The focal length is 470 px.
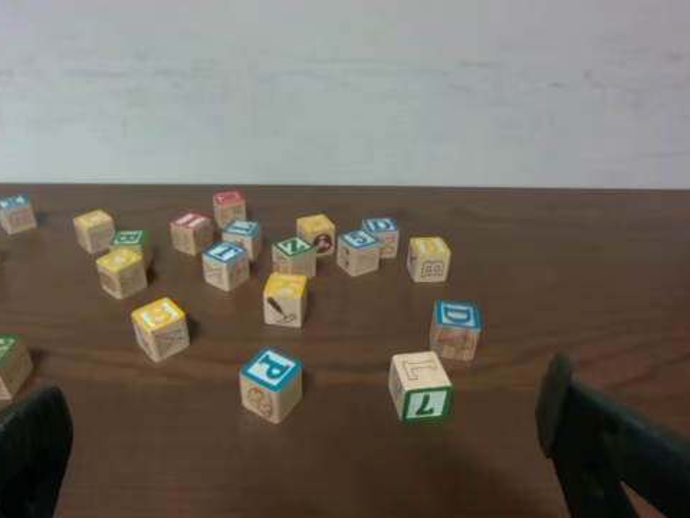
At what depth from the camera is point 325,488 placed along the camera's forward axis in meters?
0.260

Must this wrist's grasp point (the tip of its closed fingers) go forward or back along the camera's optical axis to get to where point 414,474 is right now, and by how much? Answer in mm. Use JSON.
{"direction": "forward", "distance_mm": 178}

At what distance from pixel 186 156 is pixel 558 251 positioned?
45.2cm

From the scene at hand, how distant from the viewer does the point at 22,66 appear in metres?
0.519

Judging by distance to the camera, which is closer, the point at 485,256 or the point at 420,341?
the point at 420,341

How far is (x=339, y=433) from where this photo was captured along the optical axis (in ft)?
0.955

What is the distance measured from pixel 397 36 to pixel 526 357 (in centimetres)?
37.7

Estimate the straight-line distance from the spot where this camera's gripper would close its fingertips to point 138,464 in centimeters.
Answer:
21.9

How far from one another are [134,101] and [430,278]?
1.353 feet

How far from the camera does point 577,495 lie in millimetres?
90

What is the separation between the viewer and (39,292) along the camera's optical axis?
39.2cm

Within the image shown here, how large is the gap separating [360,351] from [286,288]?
0.245 ft

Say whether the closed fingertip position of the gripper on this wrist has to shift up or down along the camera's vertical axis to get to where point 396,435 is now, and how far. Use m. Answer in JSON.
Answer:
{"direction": "down", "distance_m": 0.075}

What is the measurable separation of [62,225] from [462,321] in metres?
0.440

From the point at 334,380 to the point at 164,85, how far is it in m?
0.421

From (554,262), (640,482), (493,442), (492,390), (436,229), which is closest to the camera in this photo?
(640,482)

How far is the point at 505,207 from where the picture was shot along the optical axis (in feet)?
1.923

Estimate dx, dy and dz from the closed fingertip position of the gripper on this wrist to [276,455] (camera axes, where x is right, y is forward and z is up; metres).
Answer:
(-0.031, 0.180, -0.082)

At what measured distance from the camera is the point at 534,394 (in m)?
0.330

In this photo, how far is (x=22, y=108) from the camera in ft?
1.780

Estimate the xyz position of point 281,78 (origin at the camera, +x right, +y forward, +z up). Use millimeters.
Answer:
(-77, 549, 215)

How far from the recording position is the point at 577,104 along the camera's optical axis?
1.935ft

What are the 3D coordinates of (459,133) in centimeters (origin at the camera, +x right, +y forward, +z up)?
(14.1, 59.8, 15.7)

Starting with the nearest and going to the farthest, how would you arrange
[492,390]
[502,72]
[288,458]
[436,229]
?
1. [288,458]
2. [492,390]
3. [436,229]
4. [502,72]

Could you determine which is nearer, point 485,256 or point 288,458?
point 288,458

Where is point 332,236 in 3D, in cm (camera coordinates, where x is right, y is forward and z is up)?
(-1.3, 46.2, 2.2)

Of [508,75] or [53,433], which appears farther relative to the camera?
[508,75]
